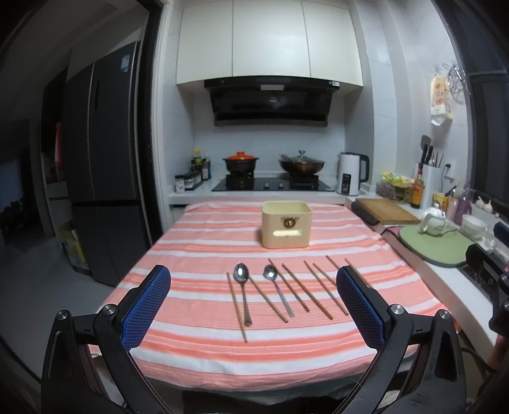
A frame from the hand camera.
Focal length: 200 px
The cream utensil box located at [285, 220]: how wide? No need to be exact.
around 16 cm
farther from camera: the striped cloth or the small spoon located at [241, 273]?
the small spoon
